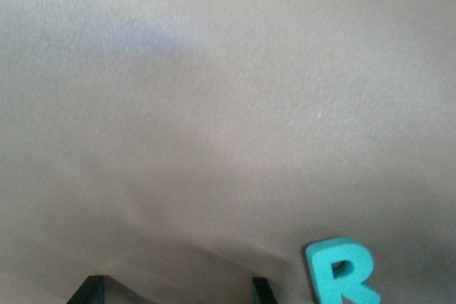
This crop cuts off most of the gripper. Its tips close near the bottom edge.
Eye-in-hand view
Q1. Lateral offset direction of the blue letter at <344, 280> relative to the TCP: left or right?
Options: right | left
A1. right

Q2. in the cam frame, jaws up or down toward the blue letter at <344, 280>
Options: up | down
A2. up

